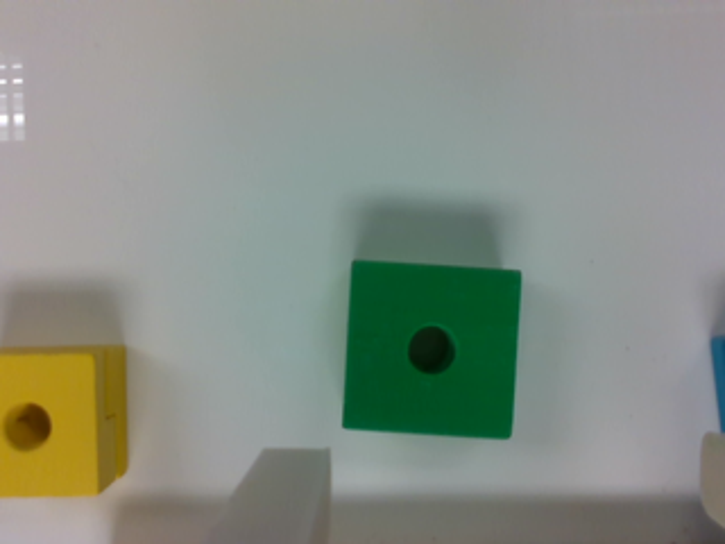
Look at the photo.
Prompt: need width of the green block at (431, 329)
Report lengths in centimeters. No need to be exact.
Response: 6

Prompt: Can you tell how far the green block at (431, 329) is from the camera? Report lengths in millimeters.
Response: 261

